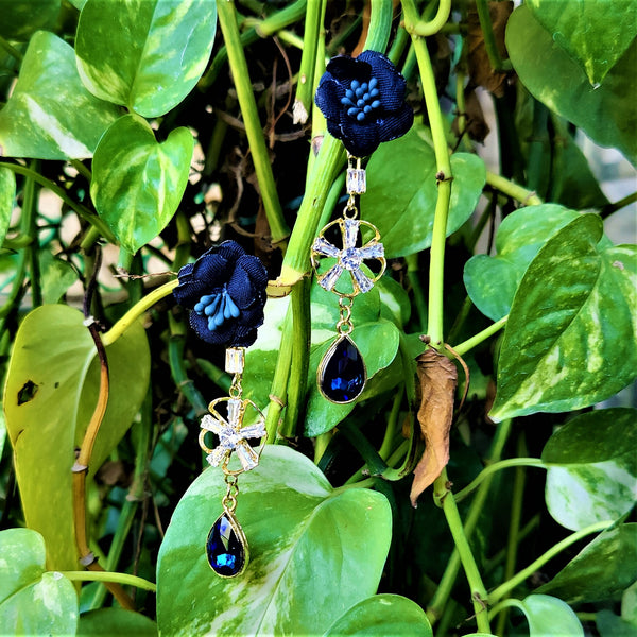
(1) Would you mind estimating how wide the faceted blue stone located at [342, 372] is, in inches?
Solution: About 0.4 inches.
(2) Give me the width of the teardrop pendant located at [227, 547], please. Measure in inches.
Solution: About 0.4 inches.
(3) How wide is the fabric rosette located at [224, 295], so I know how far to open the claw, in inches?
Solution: About 0.9 inches.
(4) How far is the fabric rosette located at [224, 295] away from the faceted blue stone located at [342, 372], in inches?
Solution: About 1.5 inches.
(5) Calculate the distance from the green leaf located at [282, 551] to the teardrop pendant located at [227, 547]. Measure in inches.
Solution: About 0.7 inches.
